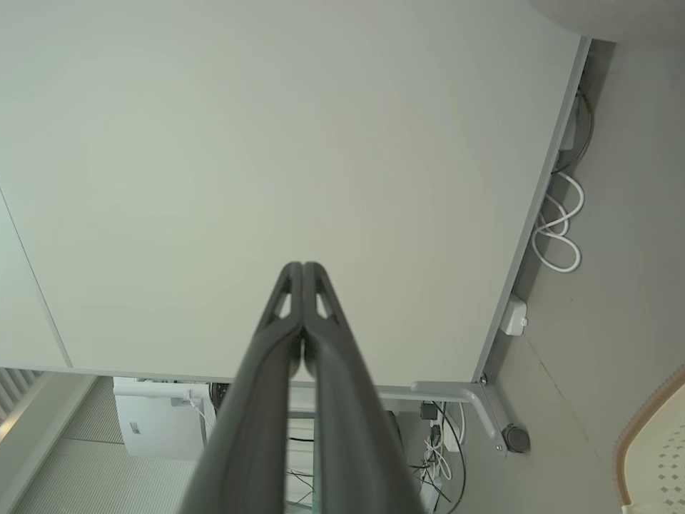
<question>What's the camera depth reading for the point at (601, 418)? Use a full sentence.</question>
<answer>The depth at the point at (601, 418) is 26.1 inches.</answer>
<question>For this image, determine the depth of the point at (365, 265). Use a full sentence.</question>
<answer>The camera sees the point at (365, 265) at a depth of 32.2 inches.</answer>
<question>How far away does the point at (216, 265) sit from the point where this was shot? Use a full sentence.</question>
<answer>The camera is separated from the point at (216, 265) by 31.2 inches.</answer>
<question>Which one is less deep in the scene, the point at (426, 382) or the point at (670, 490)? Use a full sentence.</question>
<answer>Weighing the point at (426, 382) against the point at (670, 490) for camera distance, the nearer is the point at (670, 490).</answer>
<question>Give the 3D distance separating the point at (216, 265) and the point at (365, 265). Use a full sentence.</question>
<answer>The Euclidean distance from the point at (216, 265) to the point at (365, 265) measures 13.7 inches.</answer>
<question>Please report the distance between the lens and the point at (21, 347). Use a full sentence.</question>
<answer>The picture puts the point at (21, 347) at a depth of 34.6 inches.</answer>
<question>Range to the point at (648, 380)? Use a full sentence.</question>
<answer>The distance between the lens and the point at (648, 380) is 22.5 inches.</answer>
